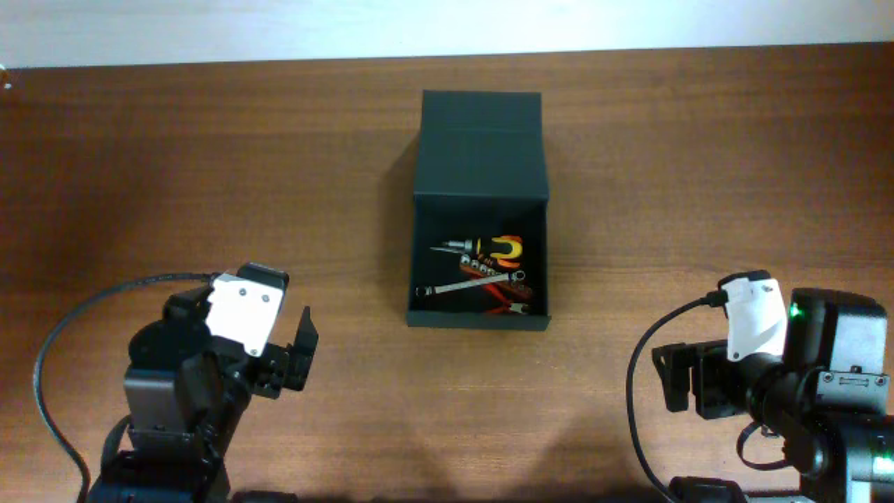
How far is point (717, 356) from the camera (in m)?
0.583
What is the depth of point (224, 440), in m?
0.510
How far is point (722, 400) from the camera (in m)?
0.591
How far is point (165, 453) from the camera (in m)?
0.476
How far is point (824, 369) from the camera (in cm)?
46.6
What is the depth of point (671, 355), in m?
0.599
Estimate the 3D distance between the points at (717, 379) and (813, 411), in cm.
13.6
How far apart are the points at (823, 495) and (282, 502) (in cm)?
52.3
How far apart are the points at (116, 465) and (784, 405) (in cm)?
51.0
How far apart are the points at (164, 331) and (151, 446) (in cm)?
8.5
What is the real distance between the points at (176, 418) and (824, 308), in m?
0.483
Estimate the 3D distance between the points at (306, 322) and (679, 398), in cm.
37.1
